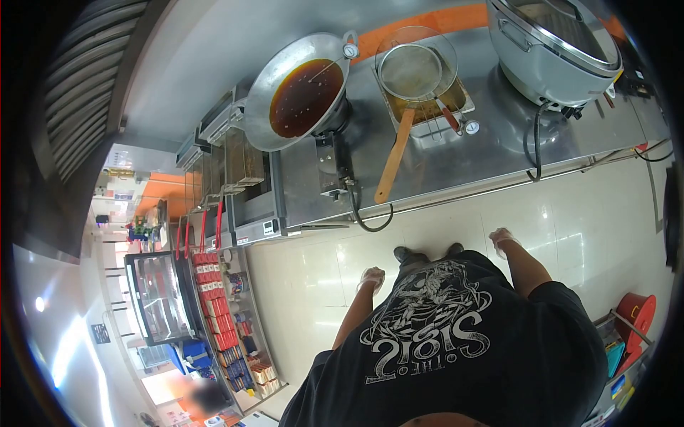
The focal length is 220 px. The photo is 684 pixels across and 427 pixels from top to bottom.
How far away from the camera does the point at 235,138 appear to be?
1.133 meters

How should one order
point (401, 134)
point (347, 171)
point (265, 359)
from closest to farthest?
point (401, 134), point (347, 171), point (265, 359)

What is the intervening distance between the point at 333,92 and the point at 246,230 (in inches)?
36.87

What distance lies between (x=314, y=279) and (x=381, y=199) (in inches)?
68.36

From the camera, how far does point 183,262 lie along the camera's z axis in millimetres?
1572

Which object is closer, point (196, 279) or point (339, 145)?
point (339, 145)

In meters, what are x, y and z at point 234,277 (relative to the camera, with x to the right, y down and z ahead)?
(-1.294, 0.697, 2.193)

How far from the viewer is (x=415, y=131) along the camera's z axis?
0.748 metres

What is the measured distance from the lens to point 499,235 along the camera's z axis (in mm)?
626

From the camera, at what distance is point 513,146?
33.56 inches

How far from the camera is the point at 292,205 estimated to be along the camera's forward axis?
1038 mm

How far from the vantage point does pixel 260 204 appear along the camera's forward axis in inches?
48.15

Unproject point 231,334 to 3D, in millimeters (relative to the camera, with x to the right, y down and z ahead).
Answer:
(-1174, 1192, 1759)

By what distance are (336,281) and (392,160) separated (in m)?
1.549

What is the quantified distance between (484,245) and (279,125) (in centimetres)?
151.0

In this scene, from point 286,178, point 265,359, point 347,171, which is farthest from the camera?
point 265,359

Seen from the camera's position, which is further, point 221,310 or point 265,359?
point 265,359

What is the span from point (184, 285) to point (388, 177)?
205.4 cm

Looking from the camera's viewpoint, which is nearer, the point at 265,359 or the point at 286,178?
the point at 286,178

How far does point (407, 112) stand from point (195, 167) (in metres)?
1.445

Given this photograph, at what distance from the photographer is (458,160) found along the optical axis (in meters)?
0.808

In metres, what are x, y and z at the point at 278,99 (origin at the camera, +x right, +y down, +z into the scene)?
(-0.292, -0.503, 0.805)

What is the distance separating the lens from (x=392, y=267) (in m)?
1.608
